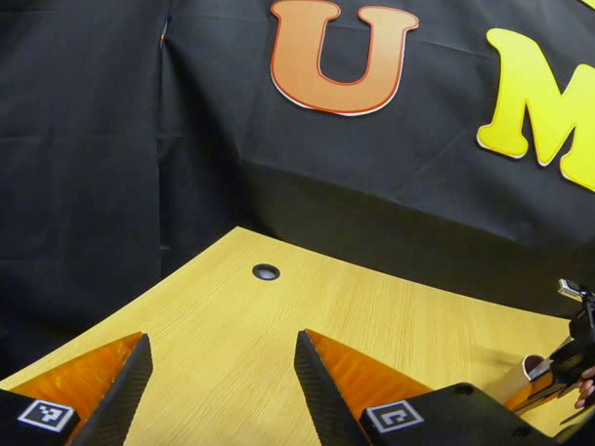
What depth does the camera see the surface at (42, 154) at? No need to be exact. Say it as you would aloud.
five hundred three millimetres
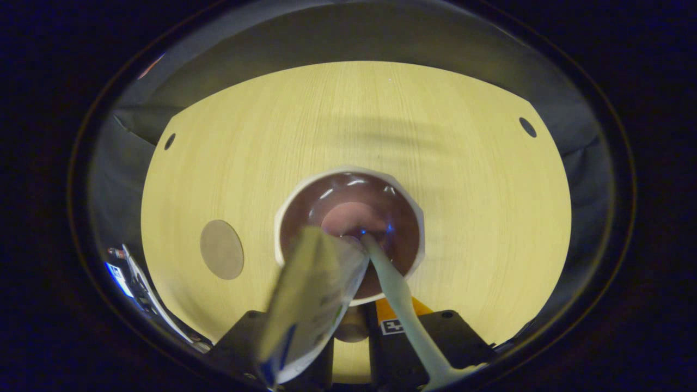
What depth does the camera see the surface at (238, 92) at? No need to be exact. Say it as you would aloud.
two hundred fifty-four millimetres
